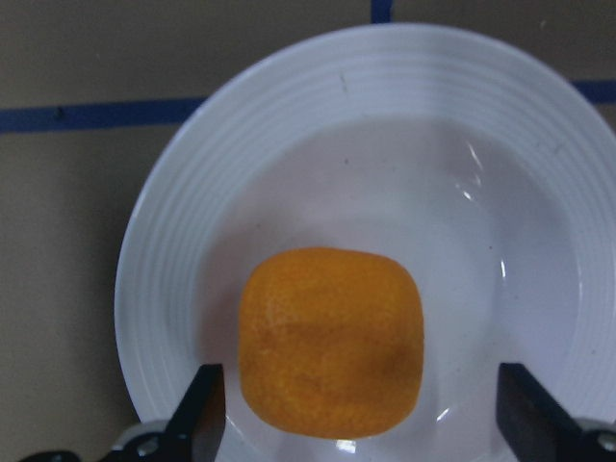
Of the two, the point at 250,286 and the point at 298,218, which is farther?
the point at 298,218

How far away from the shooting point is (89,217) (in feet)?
0.64

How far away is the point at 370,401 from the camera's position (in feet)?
0.50

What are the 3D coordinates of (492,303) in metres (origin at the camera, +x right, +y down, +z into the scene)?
(0.084, 0.033, 0.207)

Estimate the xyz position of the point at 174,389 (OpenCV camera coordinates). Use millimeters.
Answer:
(-56, 64, 183)

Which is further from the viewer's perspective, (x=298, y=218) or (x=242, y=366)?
(x=298, y=218)

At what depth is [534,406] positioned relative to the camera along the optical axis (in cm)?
12.0

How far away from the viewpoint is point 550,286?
19.5 cm

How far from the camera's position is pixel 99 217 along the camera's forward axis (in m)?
0.20

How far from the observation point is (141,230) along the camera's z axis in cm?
16.5

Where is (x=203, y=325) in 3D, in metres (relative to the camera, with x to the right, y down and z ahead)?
(-0.044, 0.038, 0.184)

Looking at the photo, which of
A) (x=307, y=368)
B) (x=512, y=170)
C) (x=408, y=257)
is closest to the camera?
(x=307, y=368)

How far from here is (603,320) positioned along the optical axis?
0.19 metres

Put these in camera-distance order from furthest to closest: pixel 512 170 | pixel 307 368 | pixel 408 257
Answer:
pixel 408 257 → pixel 512 170 → pixel 307 368

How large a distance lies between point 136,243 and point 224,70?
0.08 metres

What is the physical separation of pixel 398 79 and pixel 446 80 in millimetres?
17

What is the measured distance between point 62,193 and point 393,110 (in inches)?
5.65

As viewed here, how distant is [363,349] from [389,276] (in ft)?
0.10

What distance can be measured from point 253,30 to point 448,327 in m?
0.16

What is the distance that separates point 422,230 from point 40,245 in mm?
169

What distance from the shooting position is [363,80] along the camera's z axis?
6.33 inches

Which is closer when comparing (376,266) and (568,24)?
(376,266)

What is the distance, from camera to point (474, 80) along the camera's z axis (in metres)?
0.16
